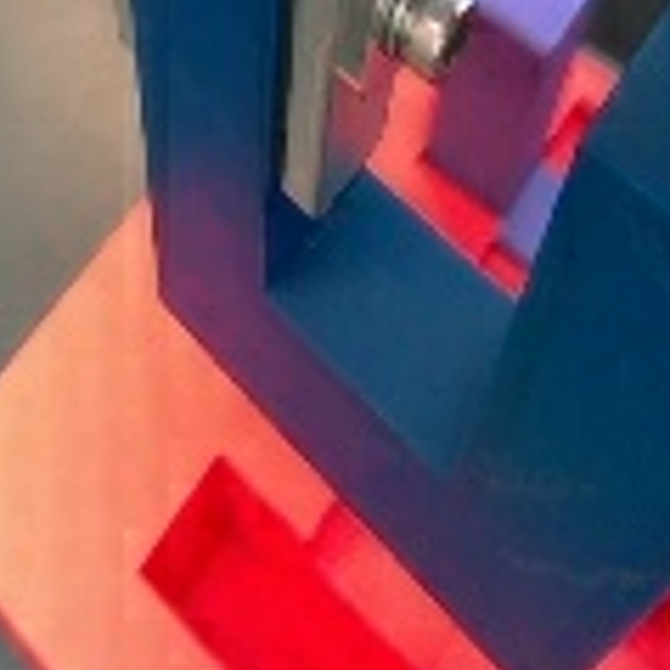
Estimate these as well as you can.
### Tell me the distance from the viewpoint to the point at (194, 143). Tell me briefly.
It's about 14.9 centimeters away.

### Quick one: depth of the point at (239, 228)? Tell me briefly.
15.5 centimeters.

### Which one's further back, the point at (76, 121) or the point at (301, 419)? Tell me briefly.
The point at (76, 121) lies farther out.

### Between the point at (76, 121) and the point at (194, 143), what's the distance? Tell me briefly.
They're about 22.8 centimeters apart.

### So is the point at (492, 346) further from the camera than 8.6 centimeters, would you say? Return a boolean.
true

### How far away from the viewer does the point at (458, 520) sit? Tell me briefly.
It's 16.0 centimeters away.

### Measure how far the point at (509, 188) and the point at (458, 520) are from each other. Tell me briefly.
14.0 centimeters or so.

